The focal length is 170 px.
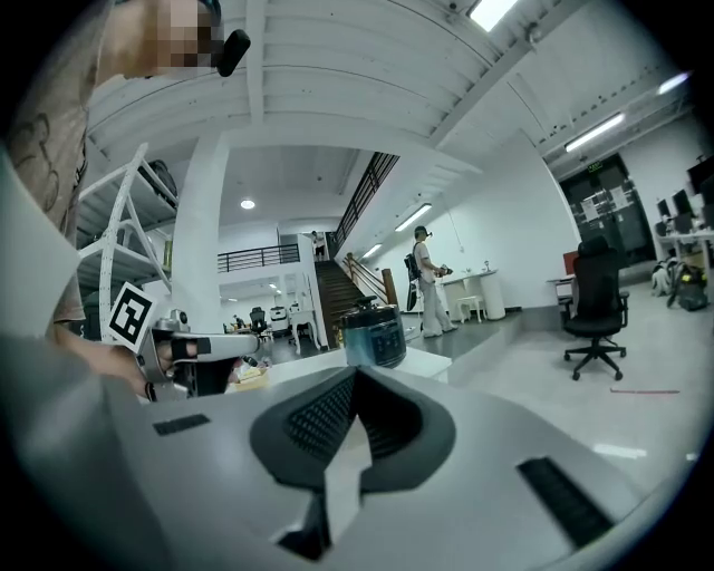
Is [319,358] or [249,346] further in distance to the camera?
[319,358]

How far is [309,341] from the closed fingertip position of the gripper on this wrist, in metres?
3.97

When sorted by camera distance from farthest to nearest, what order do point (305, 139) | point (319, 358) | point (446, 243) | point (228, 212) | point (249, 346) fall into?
1. point (228, 212)
2. point (446, 243)
3. point (305, 139)
4. point (319, 358)
5. point (249, 346)

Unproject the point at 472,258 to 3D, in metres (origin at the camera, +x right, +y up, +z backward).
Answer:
(2.174, 0.457, -2.761)

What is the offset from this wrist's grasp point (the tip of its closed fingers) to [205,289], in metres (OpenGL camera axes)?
(-0.931, 0.010, -0.732)

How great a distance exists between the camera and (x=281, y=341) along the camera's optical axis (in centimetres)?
436.7

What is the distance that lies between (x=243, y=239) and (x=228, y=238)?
0.67 metres

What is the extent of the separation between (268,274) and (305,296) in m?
3.73

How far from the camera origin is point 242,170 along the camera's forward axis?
4263 millimetres

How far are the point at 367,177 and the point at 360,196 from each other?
0.56m

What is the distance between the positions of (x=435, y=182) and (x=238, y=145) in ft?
10.32

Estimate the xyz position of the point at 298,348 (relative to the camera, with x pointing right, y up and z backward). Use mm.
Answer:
(-1059, -1208, -2861)

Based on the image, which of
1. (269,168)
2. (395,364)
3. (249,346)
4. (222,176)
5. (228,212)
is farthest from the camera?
(228,212)

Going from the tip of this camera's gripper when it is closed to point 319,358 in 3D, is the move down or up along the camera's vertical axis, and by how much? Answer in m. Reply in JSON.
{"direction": "down", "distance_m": 0.379}

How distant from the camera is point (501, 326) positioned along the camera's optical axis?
5.968 ft

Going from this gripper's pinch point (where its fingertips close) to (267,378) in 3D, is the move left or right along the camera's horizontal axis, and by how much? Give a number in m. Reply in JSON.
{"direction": "left", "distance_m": 0.395}

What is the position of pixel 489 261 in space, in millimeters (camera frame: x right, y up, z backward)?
(2297, 364, -2447)

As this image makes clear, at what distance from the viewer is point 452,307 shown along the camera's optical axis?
9.560ft

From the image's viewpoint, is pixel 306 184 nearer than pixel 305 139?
No

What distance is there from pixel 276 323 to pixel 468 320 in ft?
18.18

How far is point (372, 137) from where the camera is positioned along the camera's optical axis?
143.8 centimetres

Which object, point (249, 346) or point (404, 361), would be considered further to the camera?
point (404, 361)

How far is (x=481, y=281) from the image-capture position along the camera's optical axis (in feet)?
7.54

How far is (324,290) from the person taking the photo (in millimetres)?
2958

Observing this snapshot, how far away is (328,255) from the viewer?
25.017 feet

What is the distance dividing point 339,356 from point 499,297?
2588mm

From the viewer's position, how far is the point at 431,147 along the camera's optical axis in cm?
166.2
